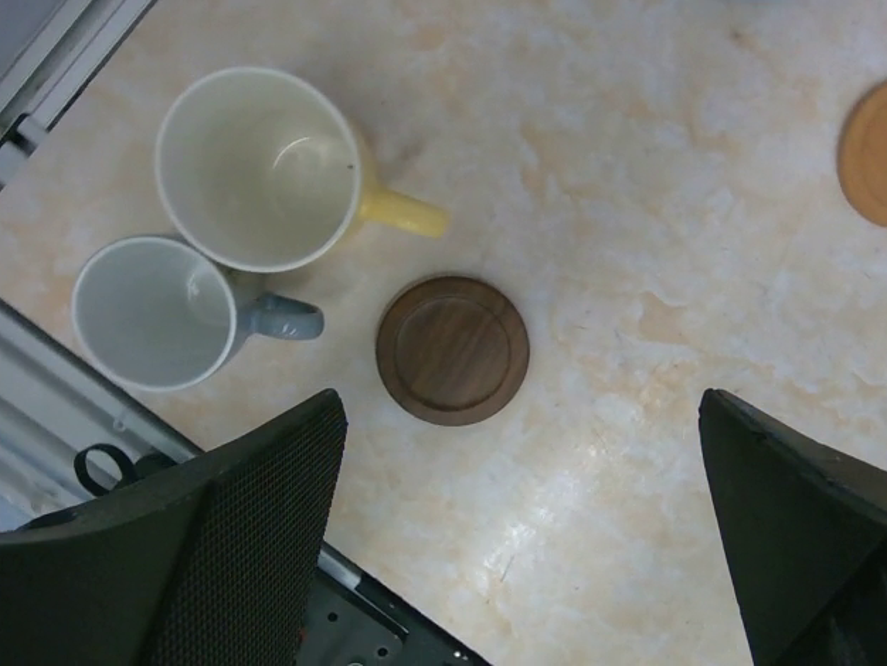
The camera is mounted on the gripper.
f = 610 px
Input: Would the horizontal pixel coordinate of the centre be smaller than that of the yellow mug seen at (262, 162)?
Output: no
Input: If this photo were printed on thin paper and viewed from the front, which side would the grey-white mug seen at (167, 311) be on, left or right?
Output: left
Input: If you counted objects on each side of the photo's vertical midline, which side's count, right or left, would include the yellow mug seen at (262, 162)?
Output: left
